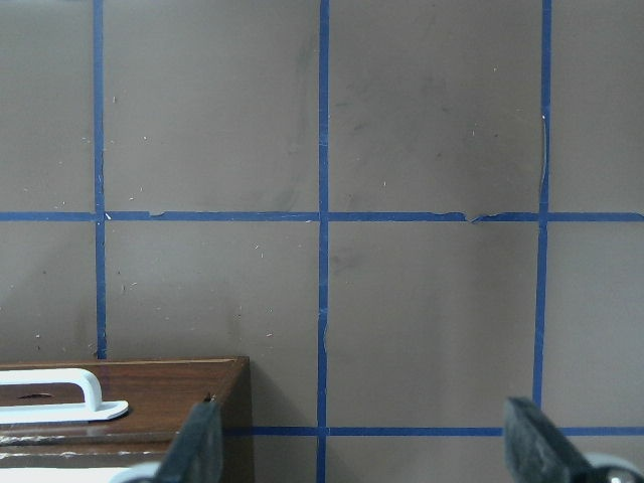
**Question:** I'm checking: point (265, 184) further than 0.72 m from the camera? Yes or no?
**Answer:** no

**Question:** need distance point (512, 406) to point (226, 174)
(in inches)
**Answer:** 16 in

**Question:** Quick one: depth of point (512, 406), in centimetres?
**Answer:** 14 cm

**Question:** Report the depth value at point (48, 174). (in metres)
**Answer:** 0.51 m

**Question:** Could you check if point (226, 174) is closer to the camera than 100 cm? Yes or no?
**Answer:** yes

